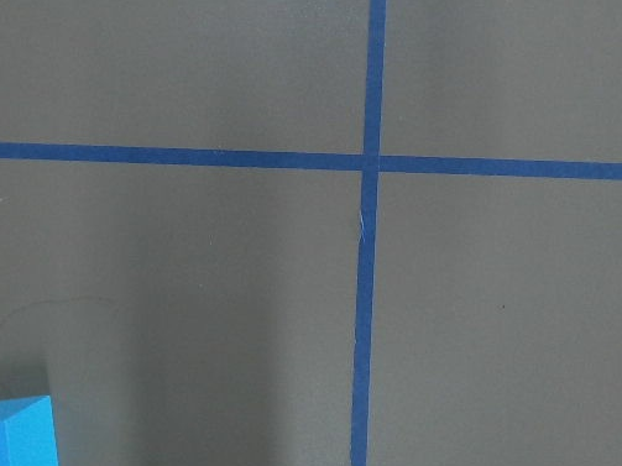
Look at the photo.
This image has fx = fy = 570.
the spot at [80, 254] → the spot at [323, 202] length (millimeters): 159
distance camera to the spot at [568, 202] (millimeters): 358
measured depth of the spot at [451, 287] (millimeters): 361
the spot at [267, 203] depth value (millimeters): 362
